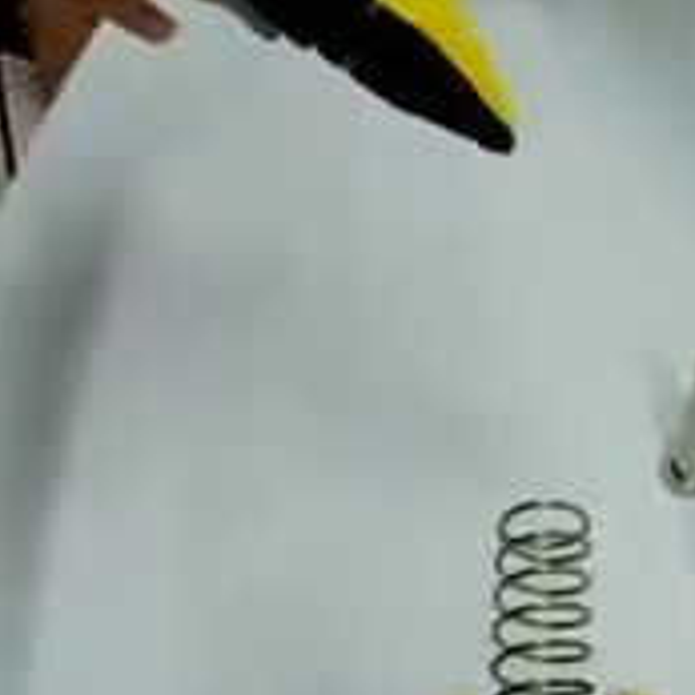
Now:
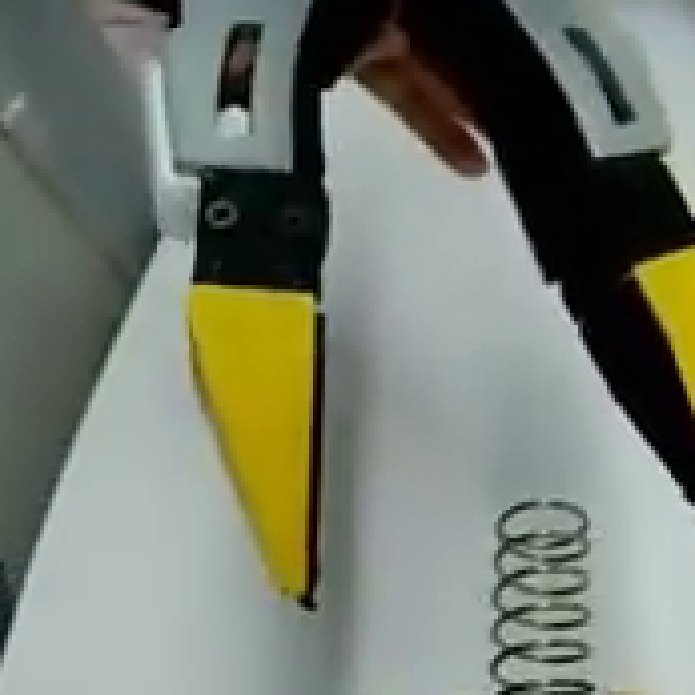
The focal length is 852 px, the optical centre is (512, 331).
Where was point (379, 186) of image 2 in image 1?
[192, 205]
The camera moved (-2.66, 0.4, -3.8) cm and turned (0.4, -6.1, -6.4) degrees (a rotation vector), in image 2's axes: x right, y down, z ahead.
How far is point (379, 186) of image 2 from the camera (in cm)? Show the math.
Same point in image 1: (192, 205)
Lens distortion: too large to triangulate
Estimated depth ≈ 35.7 cm
